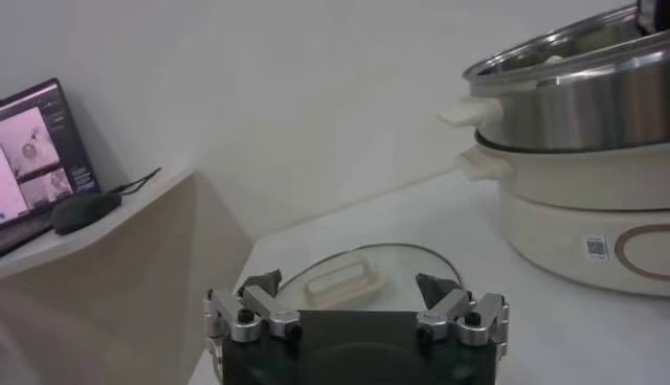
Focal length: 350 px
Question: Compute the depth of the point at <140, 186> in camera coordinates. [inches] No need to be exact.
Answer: around 25 in

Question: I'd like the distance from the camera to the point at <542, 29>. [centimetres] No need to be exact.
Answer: around 62 cm

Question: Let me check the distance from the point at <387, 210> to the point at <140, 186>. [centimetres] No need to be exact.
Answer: around 46 cm

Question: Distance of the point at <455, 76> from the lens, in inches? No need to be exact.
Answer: around 26 in

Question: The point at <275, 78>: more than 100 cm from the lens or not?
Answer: no

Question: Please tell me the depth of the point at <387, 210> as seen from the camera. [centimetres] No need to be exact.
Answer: around 65 cm

